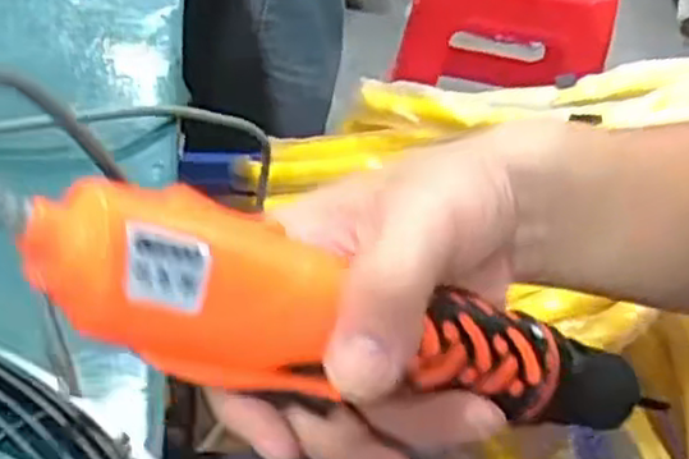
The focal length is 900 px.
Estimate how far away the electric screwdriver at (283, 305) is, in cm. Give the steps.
Opposite edges: (29, 211), (611, 428)
True span parallel to the image plane: about 19.9 cm
Span in pixels = sqrt((611 - 29)^2 + (428 - 211)^2) = 621 px
Distance from the camera = focal length * true span / span in pixels = 900 * 19.9 / 621 = 28.8 cm
